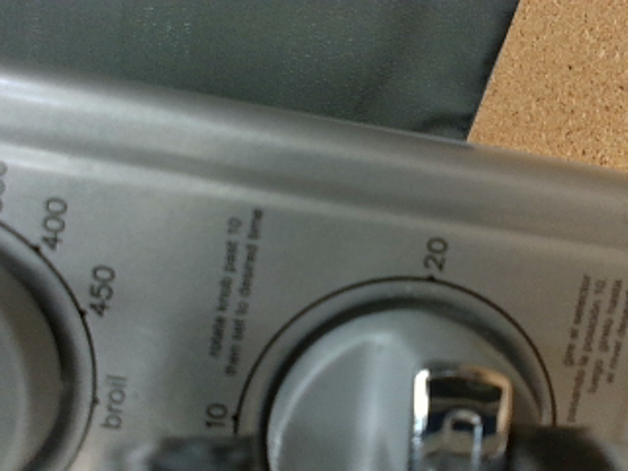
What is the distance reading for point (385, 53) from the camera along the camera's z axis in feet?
1.097

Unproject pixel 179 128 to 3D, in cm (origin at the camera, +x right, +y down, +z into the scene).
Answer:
(-1.7, -1.3, 7.2)

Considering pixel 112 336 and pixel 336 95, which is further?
pixel 336 95

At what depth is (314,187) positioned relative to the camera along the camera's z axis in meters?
0.074

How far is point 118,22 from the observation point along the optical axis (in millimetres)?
327

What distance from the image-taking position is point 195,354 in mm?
76

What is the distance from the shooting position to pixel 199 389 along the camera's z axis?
0.077 m

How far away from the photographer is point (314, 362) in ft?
0.247

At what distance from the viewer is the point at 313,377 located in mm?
75

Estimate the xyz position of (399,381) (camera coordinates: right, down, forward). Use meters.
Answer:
(0.009, 0.017, 0.070)

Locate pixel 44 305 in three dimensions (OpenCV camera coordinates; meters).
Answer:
(-0.034, 0.009, 0.074)

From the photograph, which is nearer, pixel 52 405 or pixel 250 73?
pixel 52 405

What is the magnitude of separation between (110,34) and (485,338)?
1.022ft

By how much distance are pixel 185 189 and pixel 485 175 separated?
1.49 inches

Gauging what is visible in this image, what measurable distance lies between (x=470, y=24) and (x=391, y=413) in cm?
29.7

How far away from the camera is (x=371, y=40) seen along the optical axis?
332 mm

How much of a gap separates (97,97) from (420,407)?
2.02 inches

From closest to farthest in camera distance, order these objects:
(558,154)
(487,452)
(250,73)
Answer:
(487,452)
(558,154)
(250,73)

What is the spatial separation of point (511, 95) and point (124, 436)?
268 mm

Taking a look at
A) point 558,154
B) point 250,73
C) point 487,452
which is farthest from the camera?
point 250,73

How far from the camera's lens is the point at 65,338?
0.244 ft

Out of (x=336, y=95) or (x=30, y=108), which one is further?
(x=336, y=95)

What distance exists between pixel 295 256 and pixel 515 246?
0.093 ft
